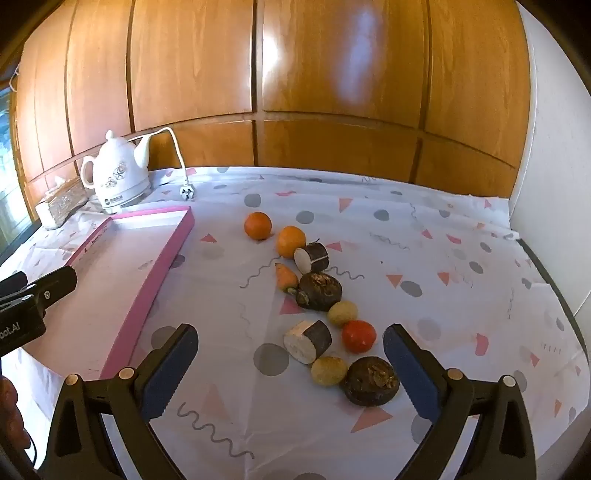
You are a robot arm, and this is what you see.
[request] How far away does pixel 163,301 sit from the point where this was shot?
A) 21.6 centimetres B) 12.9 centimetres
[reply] A) 21.6 centimetres
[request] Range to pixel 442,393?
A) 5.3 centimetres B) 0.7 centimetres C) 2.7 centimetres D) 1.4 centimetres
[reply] A) 5.3 centimetres
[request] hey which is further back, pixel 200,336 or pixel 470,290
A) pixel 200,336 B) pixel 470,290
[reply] B) pixel 470,290
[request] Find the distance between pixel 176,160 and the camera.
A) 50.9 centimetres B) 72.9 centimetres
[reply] A) 50.9 centimetres
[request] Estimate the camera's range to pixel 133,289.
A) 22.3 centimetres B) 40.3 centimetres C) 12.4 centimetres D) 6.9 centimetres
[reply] A) 22.3 centimetres
